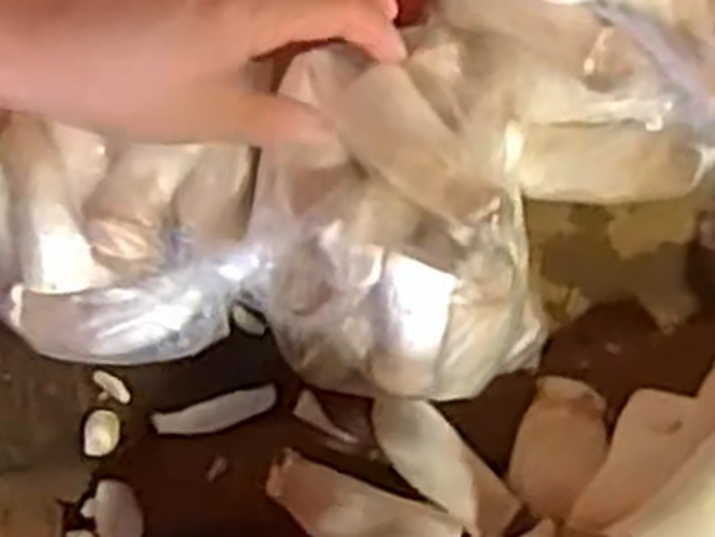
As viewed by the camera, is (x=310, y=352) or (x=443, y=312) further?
(x=310, y=352)

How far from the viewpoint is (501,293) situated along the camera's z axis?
0.538 metres

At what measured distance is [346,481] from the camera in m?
0.587

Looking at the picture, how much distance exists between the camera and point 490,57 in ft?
1.941

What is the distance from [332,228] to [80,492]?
0.606 feet

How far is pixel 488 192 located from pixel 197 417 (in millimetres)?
183

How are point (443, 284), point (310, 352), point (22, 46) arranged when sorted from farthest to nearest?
point (310, 352) → point (443, 284) → point (22, 46)

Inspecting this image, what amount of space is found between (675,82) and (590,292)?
0.128 m

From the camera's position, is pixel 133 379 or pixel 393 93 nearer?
pixel 393 93

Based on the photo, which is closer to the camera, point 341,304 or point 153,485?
point 341,304

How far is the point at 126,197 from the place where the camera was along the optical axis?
54.3cm

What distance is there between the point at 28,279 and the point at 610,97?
0.270 m

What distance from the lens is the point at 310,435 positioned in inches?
24.04

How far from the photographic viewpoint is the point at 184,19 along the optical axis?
461mm

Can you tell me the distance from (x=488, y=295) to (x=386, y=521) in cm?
11.6

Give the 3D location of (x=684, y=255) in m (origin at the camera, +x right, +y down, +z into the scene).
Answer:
(0.162, -0.006, 0.646)

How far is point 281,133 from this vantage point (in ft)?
1.635

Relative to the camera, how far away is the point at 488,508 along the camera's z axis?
586mm

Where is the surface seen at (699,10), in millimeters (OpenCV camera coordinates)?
(144, -109, 553)

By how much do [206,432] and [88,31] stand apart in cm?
22.4

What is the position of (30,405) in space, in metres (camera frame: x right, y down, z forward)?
(-0.157, 0.066, 0.606)

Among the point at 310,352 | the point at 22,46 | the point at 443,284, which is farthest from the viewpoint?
the point at 310,352

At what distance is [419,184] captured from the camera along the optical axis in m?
0.539
